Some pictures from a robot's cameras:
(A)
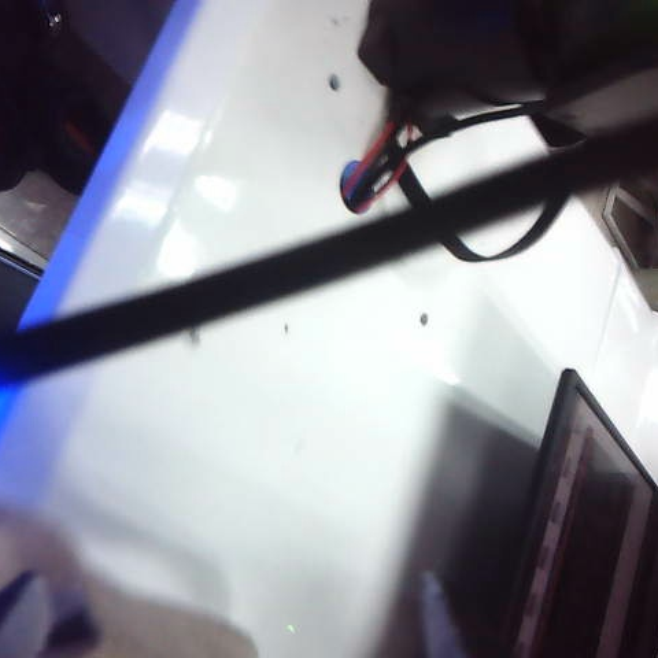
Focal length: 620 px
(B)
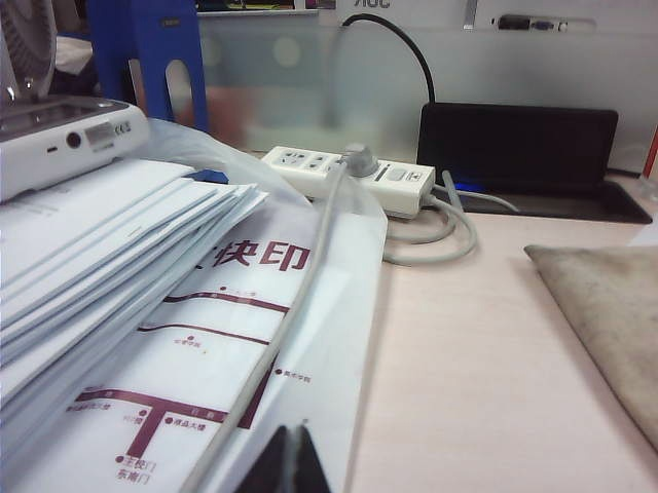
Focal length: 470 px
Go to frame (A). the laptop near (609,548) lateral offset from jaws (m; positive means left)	-0.18
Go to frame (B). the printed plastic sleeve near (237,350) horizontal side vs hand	left
